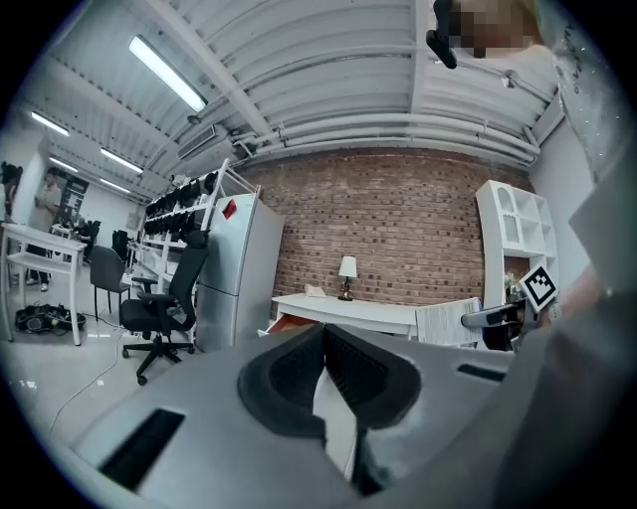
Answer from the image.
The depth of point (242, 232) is 1093 mm.
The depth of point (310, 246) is 1563 mm.
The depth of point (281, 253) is 1645 mm.
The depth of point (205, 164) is 2055 mm.
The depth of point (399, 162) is 1448 mm.
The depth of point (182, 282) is 909 mm.
